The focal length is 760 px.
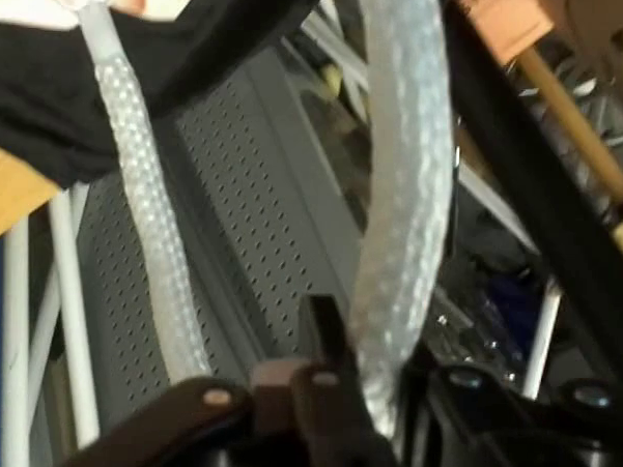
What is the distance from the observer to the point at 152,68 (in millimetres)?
466

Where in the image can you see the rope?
[414,122]

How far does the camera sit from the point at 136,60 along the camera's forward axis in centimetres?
45.4

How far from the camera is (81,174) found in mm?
518

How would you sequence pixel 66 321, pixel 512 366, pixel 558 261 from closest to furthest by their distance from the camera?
pixel 558 261, pixel 66 321, pixel 512 366

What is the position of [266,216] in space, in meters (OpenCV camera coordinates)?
(-0.071, -0.026, 1.194)

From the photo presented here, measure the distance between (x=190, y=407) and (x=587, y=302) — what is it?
0.212 metres

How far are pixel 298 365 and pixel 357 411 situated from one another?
0.017 m

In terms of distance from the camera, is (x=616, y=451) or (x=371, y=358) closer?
(x=616, y=451)

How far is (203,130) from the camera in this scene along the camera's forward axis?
4.353ft

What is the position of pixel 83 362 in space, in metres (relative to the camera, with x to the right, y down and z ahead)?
(-0.333, 0.190, 1.077)

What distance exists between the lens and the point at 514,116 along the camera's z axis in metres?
0.331

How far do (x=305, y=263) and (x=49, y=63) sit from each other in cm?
72.2

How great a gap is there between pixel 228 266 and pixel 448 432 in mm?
1053

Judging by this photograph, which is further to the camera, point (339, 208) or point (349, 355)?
point (339, 208)

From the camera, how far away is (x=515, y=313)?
247.9cm

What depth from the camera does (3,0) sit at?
354mm

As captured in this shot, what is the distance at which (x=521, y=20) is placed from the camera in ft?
3.703
